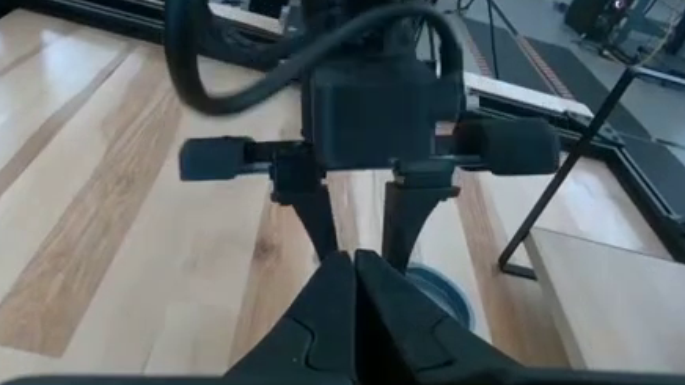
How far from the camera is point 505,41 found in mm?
3903

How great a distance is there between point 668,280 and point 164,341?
36.6 centimetres

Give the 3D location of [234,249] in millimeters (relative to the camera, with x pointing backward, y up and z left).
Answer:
(-358, -40, 77)

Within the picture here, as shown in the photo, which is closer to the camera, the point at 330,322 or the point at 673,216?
the point at 330,322

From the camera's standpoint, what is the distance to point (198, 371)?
277 millimetres

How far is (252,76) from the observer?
0.576 m

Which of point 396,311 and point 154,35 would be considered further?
point 154,35

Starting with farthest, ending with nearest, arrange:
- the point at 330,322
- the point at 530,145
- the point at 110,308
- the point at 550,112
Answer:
the point at 550,112, the point at 110,308, the point at 530,145, the point at 330,322

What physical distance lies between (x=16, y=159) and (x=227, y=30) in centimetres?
31.5

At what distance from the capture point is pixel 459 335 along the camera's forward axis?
6.9cm

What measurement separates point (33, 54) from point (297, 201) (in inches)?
15.59

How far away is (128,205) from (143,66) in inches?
8.80

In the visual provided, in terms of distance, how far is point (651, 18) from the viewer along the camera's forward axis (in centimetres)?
427.3

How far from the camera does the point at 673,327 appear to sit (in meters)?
0.360

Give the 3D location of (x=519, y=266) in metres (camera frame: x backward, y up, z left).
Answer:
(-0.437, -0.061, -0.145)

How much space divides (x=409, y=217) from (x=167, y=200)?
204mm

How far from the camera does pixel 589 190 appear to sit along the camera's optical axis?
58.6 cm

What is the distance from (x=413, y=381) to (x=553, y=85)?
366.5 centimetres

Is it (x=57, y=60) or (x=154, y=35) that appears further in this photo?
(x=154, y=35)

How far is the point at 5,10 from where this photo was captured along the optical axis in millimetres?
534

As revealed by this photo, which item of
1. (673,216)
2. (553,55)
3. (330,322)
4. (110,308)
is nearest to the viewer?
(330,322)

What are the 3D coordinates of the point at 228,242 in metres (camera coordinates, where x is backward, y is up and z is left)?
(-0.362, -0.036, 0.083)

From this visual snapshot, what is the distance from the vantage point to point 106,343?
0.272 metres
